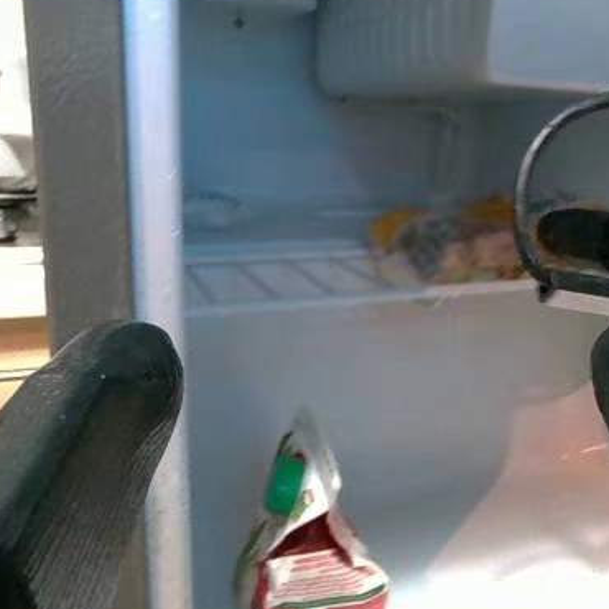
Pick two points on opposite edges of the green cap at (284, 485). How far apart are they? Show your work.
Real size ~ 3.0 cm
Opposite edges: (276, 514), (293, 457)
Size in the image = sqrt((293 - 276)**2 + (514 - 457)**2) = 59 px
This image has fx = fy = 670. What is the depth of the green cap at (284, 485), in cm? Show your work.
Distance = focal length * real size / size in the image = 670 * 3.0 / 59 = 34.1 cm
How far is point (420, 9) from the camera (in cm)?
38.1
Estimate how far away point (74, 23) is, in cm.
17.8
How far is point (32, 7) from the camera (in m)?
0.18
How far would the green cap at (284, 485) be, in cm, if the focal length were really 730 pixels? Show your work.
Distance = focal length * real size / size in the image = 730 * 3.0 / 59 = 37.1 cm
